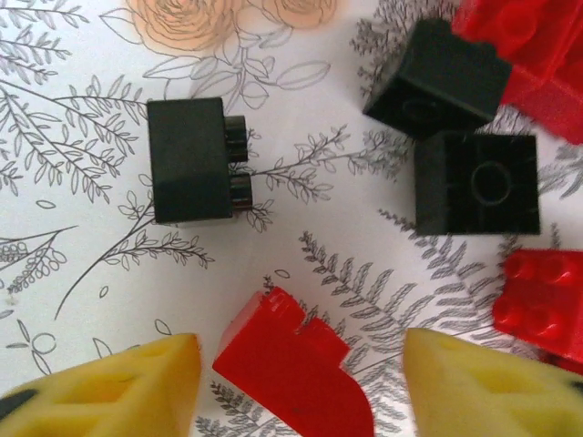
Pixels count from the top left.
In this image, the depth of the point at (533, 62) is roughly 4 inches.
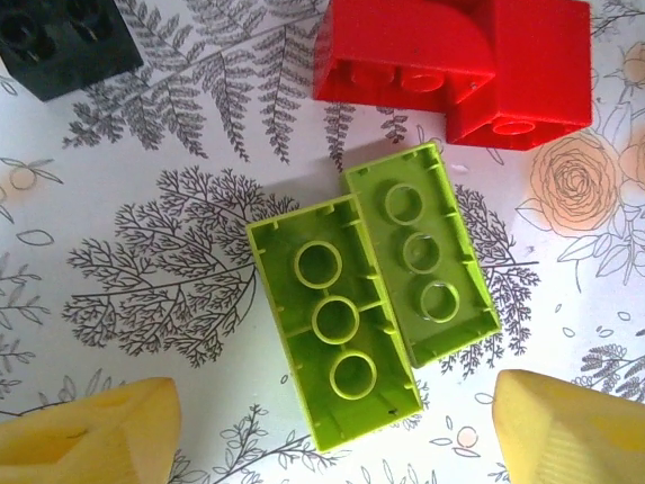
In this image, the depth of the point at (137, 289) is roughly 5 inches.
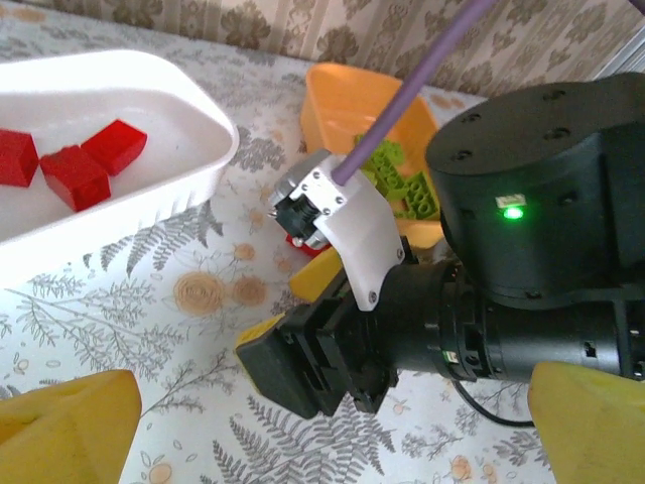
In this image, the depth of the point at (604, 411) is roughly 3 inches.
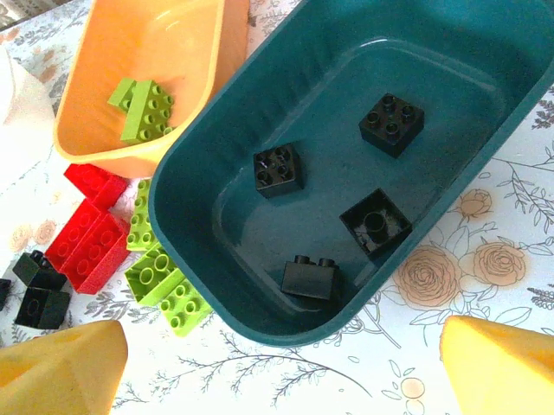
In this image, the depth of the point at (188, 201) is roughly 10 inches.
